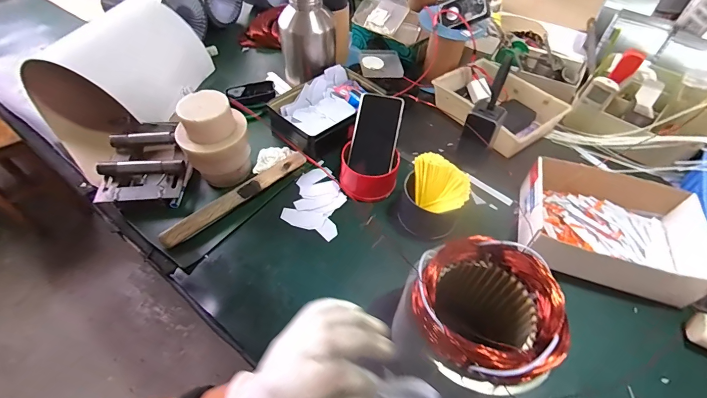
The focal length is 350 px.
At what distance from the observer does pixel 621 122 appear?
2.304 ft

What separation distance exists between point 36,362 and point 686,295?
5.890 ft

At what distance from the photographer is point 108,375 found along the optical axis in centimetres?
120.3

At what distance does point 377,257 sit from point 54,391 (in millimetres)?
1327

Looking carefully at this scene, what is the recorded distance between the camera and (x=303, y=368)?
10.39 inches

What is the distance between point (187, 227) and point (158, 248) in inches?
2.41

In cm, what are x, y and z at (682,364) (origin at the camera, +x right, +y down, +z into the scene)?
(44.1, 22.2, 47.1)

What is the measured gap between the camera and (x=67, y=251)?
4.827 feet

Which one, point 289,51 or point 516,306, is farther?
point 289,51

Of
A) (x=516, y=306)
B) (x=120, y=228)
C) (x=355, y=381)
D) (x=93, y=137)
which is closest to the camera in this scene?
(x=355, y=381)

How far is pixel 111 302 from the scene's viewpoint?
4.341 ft

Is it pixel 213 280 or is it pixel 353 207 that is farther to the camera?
pixel 353 207

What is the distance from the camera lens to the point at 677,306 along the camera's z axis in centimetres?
51.7

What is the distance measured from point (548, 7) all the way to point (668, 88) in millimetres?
670

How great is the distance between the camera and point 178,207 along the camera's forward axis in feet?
2.011

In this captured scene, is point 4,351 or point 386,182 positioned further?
point 4,351

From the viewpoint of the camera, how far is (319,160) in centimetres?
69.2

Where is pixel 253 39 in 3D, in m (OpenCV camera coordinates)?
(-0.278, -0.445, 0.980)

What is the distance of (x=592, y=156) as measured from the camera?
2.336 feet

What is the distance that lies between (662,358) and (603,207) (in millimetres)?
235

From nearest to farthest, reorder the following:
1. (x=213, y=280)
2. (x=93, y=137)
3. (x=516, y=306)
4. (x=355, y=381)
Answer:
(x=355, y=381) → (x=516, y=306) → (x=213, y=280) → (x=93, y=137)

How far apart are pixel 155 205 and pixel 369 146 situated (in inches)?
15.10

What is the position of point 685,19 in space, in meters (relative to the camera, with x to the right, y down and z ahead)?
(0.720, -0.389, 0.762)
